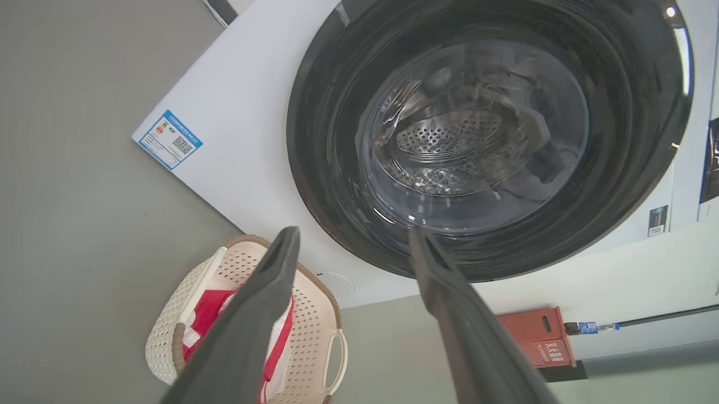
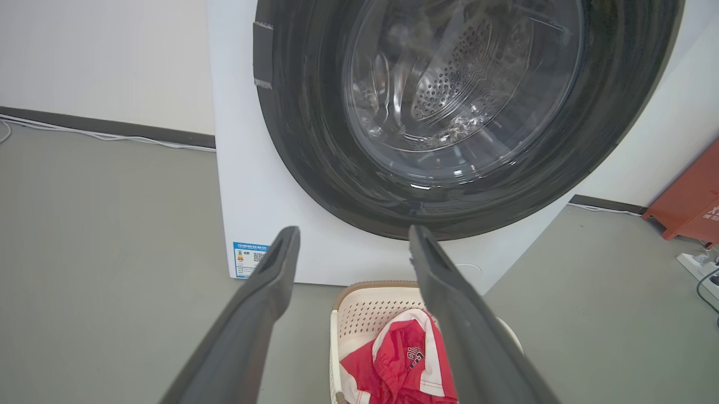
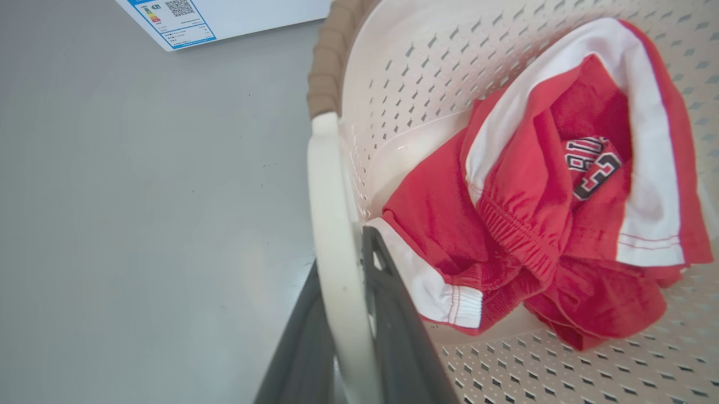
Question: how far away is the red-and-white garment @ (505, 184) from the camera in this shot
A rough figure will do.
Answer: 15cm

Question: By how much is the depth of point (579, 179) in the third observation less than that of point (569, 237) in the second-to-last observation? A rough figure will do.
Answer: 81cm

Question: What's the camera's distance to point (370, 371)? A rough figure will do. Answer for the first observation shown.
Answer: 78cm

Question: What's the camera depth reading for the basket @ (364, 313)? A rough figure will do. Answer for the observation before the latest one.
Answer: 53cm

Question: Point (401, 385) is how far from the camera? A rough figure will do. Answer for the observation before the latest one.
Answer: 44cm

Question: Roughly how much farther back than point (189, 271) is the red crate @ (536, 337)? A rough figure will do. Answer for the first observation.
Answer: 93cm

